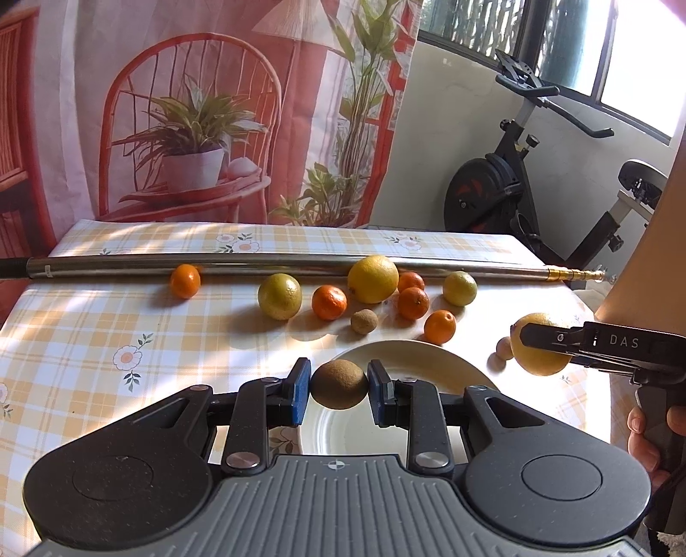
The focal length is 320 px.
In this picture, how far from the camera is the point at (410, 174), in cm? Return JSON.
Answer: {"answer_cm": 148.3}
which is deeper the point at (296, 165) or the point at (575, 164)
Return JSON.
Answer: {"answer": "point at (575, 164)"}
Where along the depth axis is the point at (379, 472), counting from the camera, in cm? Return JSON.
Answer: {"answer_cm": 5.7}
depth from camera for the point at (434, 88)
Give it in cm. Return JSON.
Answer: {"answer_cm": 123.2}
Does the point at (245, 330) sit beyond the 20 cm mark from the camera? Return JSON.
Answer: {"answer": true}
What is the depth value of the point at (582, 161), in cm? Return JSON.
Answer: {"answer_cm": 96.9}
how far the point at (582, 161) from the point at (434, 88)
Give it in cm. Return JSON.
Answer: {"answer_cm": 75.0}
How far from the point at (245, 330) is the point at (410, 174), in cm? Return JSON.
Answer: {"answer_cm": 139.0}
